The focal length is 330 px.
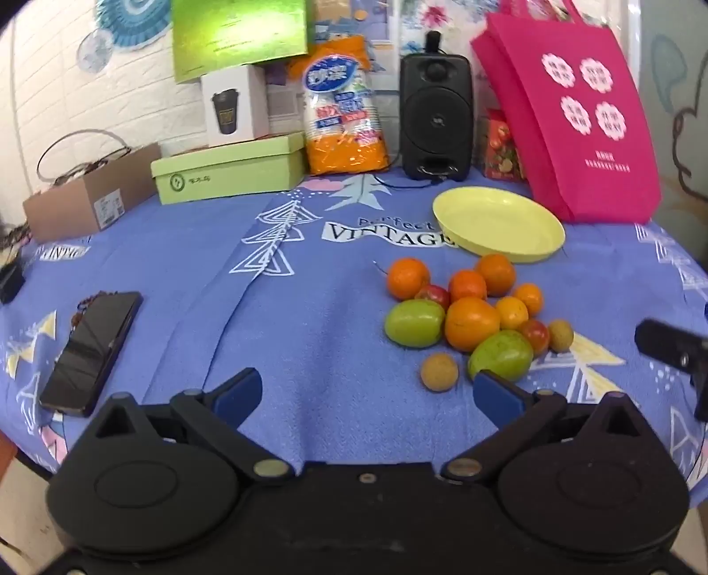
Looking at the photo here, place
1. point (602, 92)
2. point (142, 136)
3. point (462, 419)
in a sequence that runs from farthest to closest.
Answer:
point (142, 136) > point (602, 92) > point (462, 419)

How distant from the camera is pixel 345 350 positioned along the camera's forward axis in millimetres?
254

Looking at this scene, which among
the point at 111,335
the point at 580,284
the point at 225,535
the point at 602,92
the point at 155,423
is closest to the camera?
the point at 225,535

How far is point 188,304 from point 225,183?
30.7 centimetres

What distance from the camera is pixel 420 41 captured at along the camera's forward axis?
497 millimetres

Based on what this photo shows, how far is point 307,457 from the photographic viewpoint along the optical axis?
183 millimetres

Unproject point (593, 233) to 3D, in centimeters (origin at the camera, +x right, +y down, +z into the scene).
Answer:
(34.2, -8.7, 40.5)

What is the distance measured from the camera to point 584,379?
0.667 ft

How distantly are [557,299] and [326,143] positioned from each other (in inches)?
17.82

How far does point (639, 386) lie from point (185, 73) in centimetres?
80.2

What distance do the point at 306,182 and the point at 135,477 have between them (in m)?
0.554

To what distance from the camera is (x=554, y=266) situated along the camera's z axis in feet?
1.129

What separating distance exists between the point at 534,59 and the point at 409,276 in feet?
1.573

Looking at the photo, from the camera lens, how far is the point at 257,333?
0.882 feet

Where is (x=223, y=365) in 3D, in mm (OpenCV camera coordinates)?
(-114, 59, 242)

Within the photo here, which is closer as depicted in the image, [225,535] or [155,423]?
[225,535]

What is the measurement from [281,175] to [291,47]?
0.238 metres

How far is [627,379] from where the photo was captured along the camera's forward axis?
19.7 centimetres

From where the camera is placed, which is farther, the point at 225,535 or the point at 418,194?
the point at 418,194

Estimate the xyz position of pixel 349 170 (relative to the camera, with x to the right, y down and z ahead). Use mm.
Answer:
(-29, -219, 569)

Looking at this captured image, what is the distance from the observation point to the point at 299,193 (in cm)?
51.4

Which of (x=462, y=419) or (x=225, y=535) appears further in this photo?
(x=462, y=419)

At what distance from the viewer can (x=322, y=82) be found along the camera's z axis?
496 millimetres
